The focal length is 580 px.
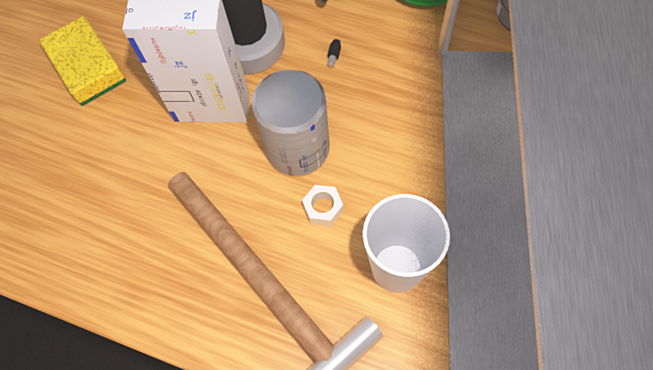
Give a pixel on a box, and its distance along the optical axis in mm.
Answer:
[189, 58], 577 mm

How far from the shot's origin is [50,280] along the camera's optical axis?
0.63m

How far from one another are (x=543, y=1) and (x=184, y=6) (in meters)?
0.32

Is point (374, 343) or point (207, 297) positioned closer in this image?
point (374, 343)

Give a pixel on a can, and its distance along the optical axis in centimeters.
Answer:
(293,121), 56.6 centimeters

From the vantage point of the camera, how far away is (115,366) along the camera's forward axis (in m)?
1.50

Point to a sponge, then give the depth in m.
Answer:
[82, 61], 0.701 m

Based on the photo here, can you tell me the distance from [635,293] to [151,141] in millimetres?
545

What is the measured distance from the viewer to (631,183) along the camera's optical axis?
1.067 feet

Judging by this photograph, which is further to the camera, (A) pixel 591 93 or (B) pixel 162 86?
(B) pixel 162 86

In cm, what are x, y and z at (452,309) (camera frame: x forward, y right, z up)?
(59.1, 12.8, -12.6)

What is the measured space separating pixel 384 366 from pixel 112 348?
1147 mm

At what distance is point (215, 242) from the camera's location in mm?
618

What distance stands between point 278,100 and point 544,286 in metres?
0.34

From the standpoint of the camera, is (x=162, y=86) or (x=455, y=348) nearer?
(x=455, y=348)

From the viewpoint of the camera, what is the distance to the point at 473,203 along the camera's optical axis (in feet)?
2.08

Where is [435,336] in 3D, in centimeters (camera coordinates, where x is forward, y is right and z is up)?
(58.7, 11.0, -15.3)

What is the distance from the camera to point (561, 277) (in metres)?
0.31

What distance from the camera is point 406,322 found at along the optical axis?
59.4cm

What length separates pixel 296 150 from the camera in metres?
0.60

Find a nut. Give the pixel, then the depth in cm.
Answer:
(319,195), 64.0 cm
